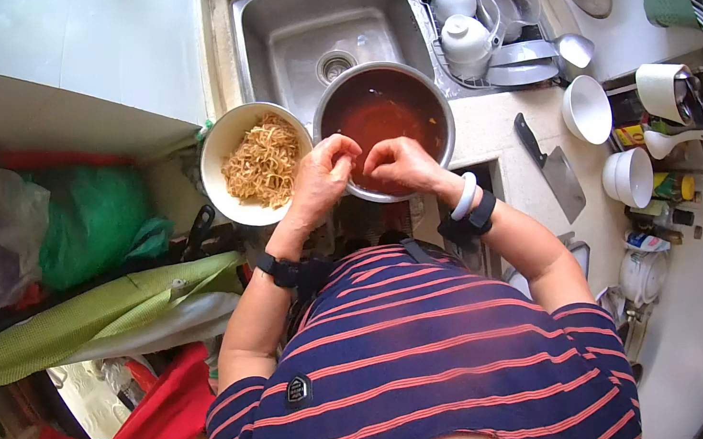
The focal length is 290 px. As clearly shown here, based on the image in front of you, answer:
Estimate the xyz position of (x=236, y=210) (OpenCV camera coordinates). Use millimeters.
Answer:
(-200, -13, 488)

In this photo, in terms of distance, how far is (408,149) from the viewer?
1.321ft

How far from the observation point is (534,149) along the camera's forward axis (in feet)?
1.665

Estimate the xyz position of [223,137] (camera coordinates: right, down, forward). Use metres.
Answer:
(-0.225, -0.140, 0.465)

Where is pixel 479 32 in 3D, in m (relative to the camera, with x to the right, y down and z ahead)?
(0.286, -0.389, 0.491)

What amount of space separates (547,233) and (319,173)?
32.1 centimetres

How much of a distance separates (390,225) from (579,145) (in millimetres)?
862

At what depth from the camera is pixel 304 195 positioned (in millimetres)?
357

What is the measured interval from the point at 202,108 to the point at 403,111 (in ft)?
1.214

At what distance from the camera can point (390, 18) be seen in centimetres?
63.0

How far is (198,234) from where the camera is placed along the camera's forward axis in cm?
54.0

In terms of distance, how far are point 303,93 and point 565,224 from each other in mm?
724

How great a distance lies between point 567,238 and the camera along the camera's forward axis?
52.5 centimetres

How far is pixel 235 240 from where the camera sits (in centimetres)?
64.4

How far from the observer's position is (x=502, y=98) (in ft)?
1.663

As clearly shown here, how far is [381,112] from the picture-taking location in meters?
0.490
